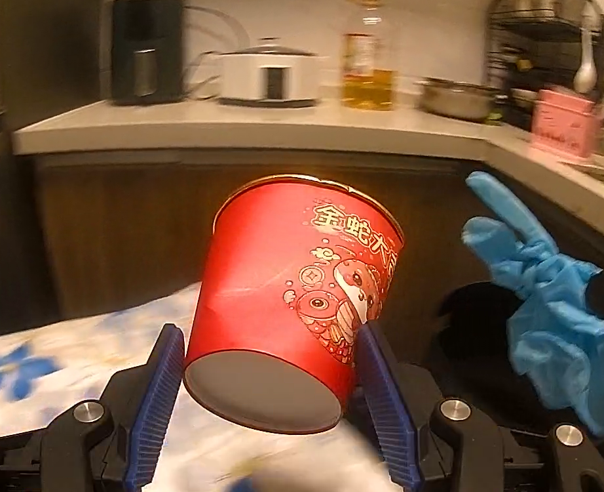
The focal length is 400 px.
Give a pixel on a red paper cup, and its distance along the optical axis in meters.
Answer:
(296, 284), 0.118 meters

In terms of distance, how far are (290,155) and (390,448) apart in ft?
2.340

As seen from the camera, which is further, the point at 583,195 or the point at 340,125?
the point at 340,125

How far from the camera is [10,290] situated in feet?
2.196

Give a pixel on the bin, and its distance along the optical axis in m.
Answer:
(470, 330), 0.401 m

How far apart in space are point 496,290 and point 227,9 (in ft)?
3.640

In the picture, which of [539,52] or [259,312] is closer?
[259,312]

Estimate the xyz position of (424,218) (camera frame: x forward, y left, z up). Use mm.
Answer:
(854, -266, 58)

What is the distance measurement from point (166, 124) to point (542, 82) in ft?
3.603

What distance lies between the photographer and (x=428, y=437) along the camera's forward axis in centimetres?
7.3

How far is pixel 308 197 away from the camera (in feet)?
0.478

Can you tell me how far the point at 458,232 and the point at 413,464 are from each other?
883 mm

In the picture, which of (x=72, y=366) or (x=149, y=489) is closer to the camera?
(x=149, y=489)

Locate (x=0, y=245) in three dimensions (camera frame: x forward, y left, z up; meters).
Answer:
(0.623, 0.575, -0.002)

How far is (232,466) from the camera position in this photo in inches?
10.49

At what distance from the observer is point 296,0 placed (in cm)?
108.9

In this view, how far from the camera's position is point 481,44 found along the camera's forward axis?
1.207m

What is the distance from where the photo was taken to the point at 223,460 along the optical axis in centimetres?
27.1

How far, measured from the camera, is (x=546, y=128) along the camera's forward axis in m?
0.755
